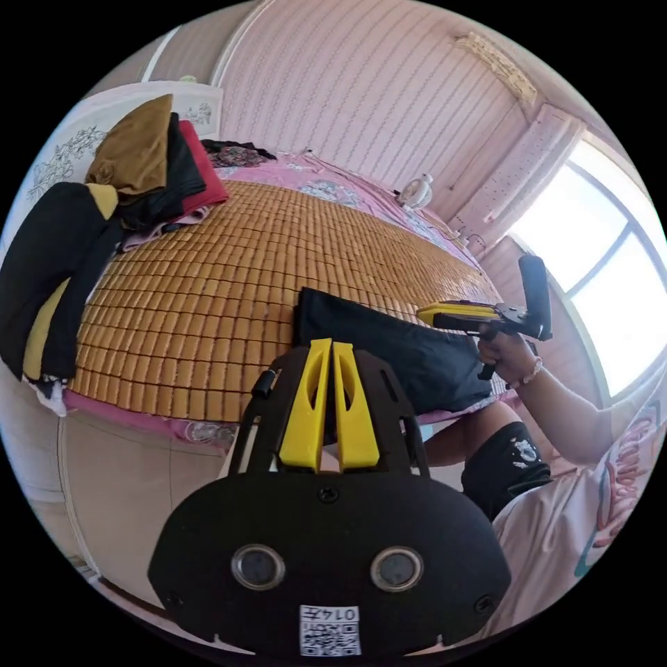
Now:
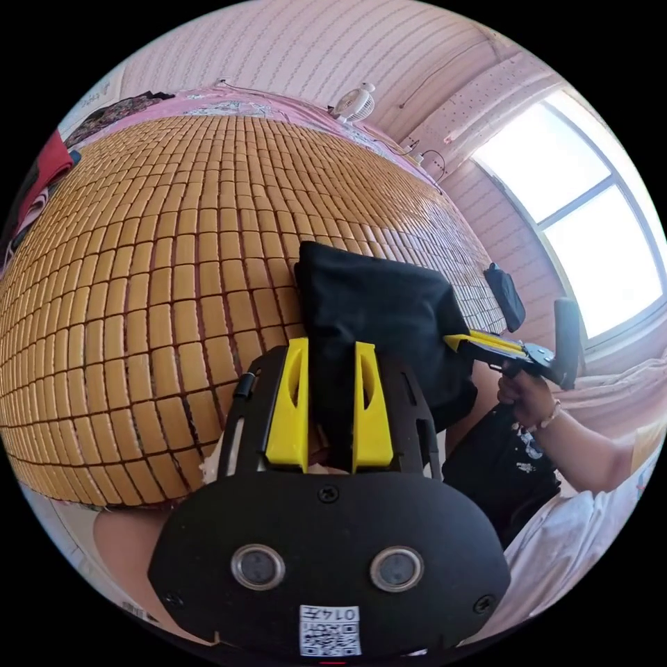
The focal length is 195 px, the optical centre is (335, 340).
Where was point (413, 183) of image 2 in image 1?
[458, 267]
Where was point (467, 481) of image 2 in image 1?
[481, 481]
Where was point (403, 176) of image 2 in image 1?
[450, 263]
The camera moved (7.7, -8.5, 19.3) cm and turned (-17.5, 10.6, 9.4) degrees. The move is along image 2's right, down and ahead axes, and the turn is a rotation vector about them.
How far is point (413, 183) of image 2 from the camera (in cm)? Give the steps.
In image 1: (458, 267)
Lens distortion: too large to triangulate
Depth ≈ 60.5 cm
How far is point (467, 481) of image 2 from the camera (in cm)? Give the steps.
In image 1: (481, 481)
Lens distortion: too large to triangulate
Depth ≈ 22.9 cm
